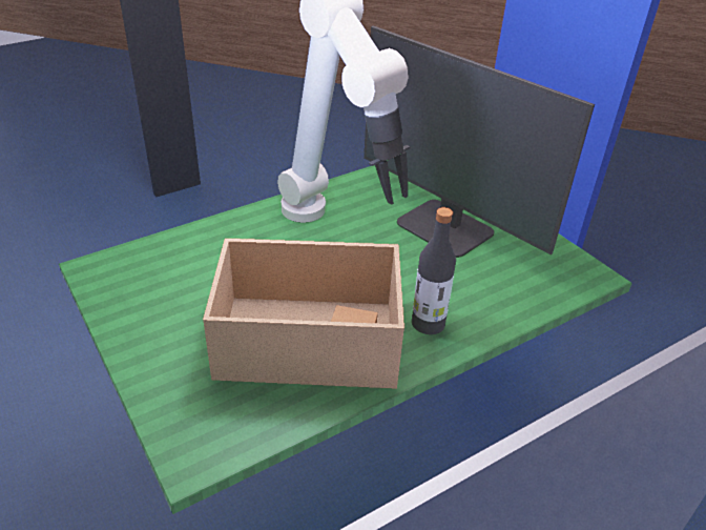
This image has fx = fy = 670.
[INFO] the surface at <241, 341> camera distance (meters): 1.3
[INFO] the monitor at <483, 146> or the surface at <262, 373> in front: surface at <262, 373>
[INFO] the bottle at <434, 279> camera distance (meters): 1.4
[INFO] the surface at <275, 241> vs the surface at <157, 456> nearer: surface at <157, 456>
